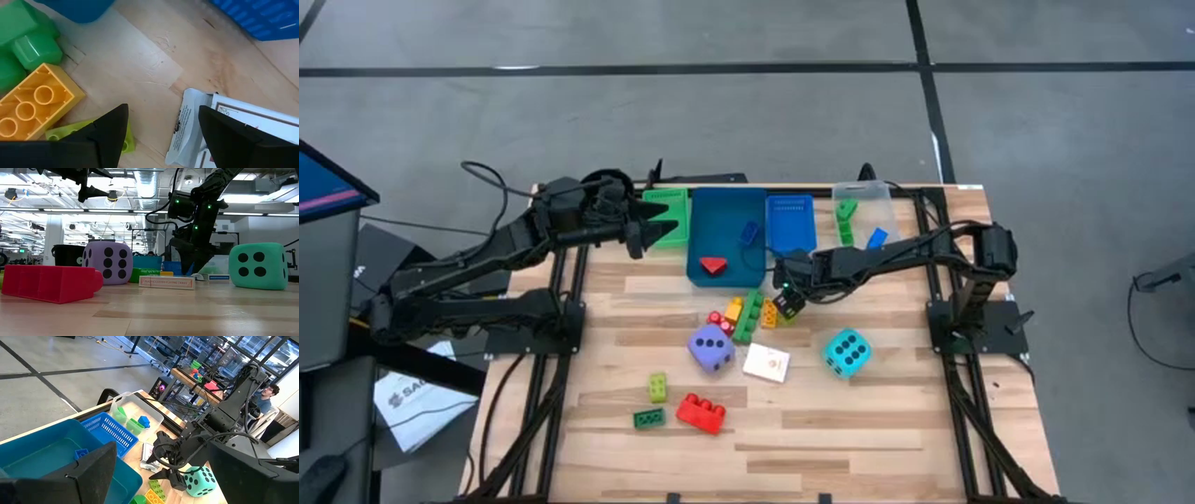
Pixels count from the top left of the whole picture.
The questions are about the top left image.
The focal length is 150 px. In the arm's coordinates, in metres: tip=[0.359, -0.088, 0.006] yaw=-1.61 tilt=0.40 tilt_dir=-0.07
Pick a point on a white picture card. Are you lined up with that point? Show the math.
White picture card: pixel (270, 124)
Spot straight below the gripper: (162, 107)
Gap right in the picture ≈ 0.079 m
Gap up in the picture ≈ -0.011 m
Picture right, in the arm's axes = (cos(yaw), sin(yaw)) = (cos(-1.61), sin(-1.61)) = (-0.039, -0.999)
Picture up, in the arm's axes = (-sin(yaw), cos(yaw)) = (0.999, -0.039)
Move = gap right · picture right + gap up · picture up = 0.079 · (-0.039, -0.999) + (-0.011) · (0.999, -0.039) = (-0.014, -0.078) m
New position = tip + move = (0.359, -0.088) + (-0.014, -0.078) = (0.345, -0.166) m
Distance to move = √((-0.014)² + (-0.078)²) = 0.079 m
Lined up (within 0.02 m)? 0.079 ≥ 0.02, so no
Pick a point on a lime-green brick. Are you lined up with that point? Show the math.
Lime-green brick: pixel (70, 128)
Spot straight below the gripper: (162, 107)
Gap right in the picture ≈ -0.071 m
Gap up in the picture ≈ -0.014 m
Picture right, in the arm's axes = (cos(yaw), sin(yaw)) = (cos(-1.61), sin(-1.61)) = (-0.039, -0.999)
Picture up, in the arm's axes = (-sin(yaw), cos(yaw)) = (0.999, -0.039)
Move = gap right · picture right + gap up · picture up = -0.071 · (-0.039, -0.999) + (-0.014) · (0.999, -0.039) = (-0.011, 0.071) m
New position = tip + move = (0.359, -0.088) + (-0.011, 0.071) = (0.348, -0.017) m
Distance to move = √((-0.011)² + 0.071²) = 0.072 m
Lined up (within 0.02 m)? 0.072 ≥ 0.02, so no
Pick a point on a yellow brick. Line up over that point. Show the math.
Yellow brick: pixel (32, 105)
Spot straight below the gripper: (162, 107)
Gap right in the picture ≈ -0.088 m
Gap up in the picture ≈ 0.005 m
Picture right, in the arm's axes = (cos(yaw), sin(yaw)) = (cos(-1.61), sin(-1.61)) = (-0.039, -0.999)
Picture up, in the arm's axes = (-sin(yaw), cos(yaw)) = (0.999, -0.039)
Move = gap right · picture right + gap up · picture up = -0.088 · (-0.039, -0.999) + 0.005 · (0.999, -0.039) = (0.008, 0.088) m
New position = tip + move = (0.359, -0.088) + (0.008, 0.088) = (0.367, 0.000) m
Distance to move = √(0.008² + 0.088²) = 0.088 m
Lined up already (within 0.02 m)? 0.088 ≥ 0.02, so no
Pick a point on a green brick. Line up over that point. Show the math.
Green brick: pixel (25, 47)
Spot straight below the gripper: (162, 107)
Gap right in the picture ≈ -0.091 m
Gap up in the picture ≈ 0.042 m
Picture right, in the arm's axes = (cos(yaw), sin(yaw)) = (cos(-1.61), sin(-1.61)) = (-0.039, -0.999)
Picture up, in the arm's axes = (-sin(yaw), cos(yaw)) = (0.999, -0.039)
Move = gap right · picture right + gap up · picture up = -0.091 · (-0.039, -0.999) + 0.042 · (0.999, -0.039) = (0.046, 0.089) m
New position = tip + move = (0.359, -0.088) + (0.046, 0.089) = (0.405, 0.001) m
Distance to move = √(0.046² + 0.089²) = 0.100 m
Lined up already (within 0.02 m)? 0.100 ≥ 0.02, so no
